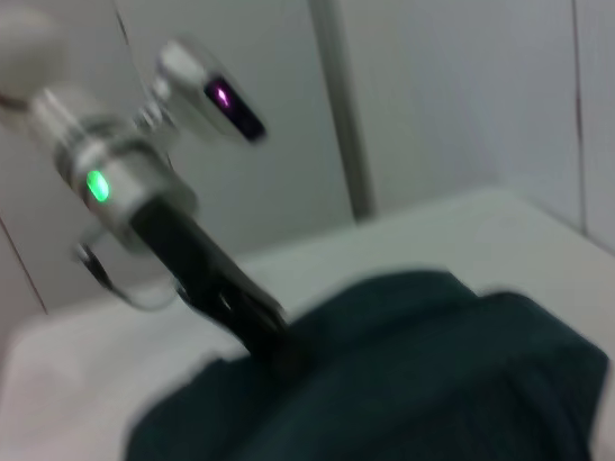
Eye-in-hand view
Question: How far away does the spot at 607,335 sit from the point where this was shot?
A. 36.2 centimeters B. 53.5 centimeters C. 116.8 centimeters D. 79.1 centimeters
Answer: B

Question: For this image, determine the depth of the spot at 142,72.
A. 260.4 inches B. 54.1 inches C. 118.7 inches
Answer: B

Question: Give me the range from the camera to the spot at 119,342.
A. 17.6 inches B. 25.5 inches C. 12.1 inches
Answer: B

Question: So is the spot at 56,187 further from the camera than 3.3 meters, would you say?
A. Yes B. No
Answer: B

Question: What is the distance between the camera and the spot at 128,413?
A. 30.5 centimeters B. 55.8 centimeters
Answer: B

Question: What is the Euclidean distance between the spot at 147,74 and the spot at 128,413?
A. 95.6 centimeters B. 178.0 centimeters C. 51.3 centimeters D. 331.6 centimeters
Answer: A

